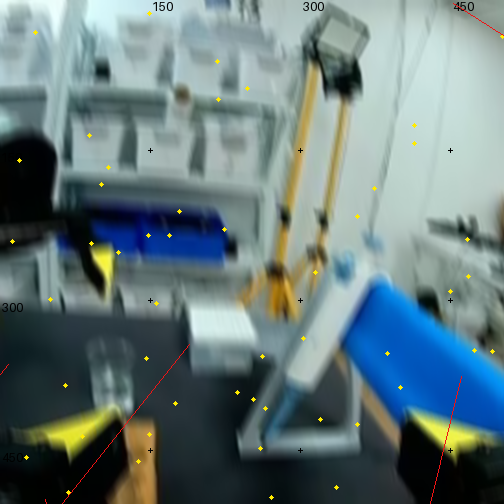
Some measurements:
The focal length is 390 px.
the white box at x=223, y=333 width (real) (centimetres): 11.3
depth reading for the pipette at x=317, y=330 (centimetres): 32.5
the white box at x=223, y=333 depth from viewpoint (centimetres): 62.3
